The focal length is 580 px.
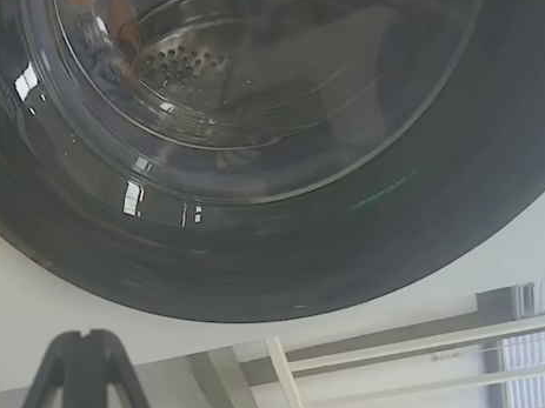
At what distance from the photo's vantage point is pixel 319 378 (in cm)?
176.8

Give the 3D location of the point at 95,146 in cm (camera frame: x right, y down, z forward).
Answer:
(-13.0, -4.4, 42.4)

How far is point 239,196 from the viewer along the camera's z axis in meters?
0.448

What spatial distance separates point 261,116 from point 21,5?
0.190 meters

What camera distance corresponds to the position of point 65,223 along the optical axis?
1.343 ft

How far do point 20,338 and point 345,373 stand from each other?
137.5 cm

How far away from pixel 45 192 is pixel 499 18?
0.307m

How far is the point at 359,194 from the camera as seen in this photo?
442 millimetres

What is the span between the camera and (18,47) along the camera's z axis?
0.372 metres

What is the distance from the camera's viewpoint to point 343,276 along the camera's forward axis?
1.497 ft

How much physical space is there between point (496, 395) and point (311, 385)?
477mm

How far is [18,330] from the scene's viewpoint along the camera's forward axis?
510mm

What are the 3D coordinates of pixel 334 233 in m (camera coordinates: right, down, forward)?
(0.043, 0.023, 0.448)

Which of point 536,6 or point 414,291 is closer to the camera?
point 536,6

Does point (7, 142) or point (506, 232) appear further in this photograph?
point (506, 232)

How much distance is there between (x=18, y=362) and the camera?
20.89 inches

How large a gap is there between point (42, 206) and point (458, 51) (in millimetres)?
291

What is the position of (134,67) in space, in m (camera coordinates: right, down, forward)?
(-0.100, -0.102, 0.427)

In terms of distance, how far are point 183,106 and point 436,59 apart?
169mm

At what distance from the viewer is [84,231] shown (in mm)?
415
